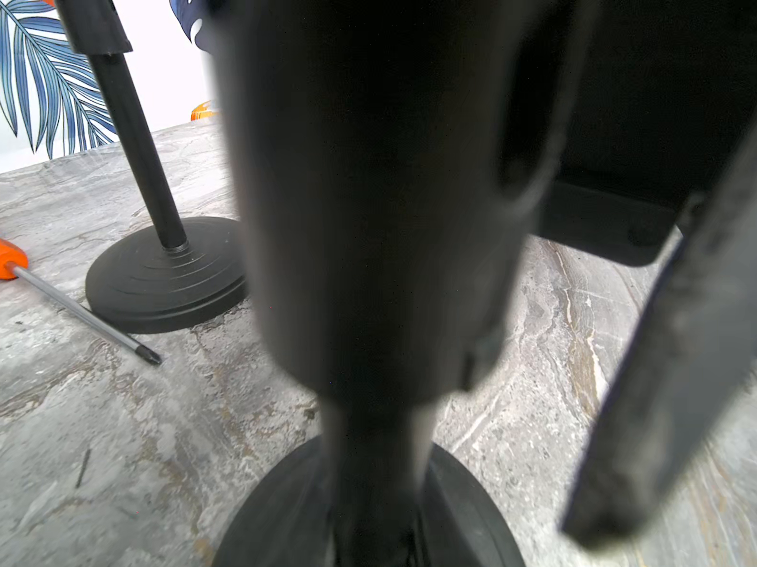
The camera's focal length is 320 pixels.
Operator: How far should the end effector advance along its axis to be level with the thin black pole at pixel (111, 68)? Use a full sentence.
Robot: Only counting the approach direction, the thin black pole at pixel (111, 68) is forward of the fingertip plane by 122 millimetres.
Operator: Where is the thin black pole at pixel (111, 68) left-right relative to the gripper fingers, and how far? Use a full sentence.
Robot: The left-right offset of the thin black pole at pixel (111, 68) with respect to the end effector is 132 millimetres to the left.
Operator: Teleop check: in the wrist view, should I jog up or down to line up with the thin black pole at pixel (111, 68), and how far? Use a full sentence.
Robot: In the gripper's frame, the thin black pole at pixel (111, 68)'s up/down displacement from the approach line is 100 millimetres up.
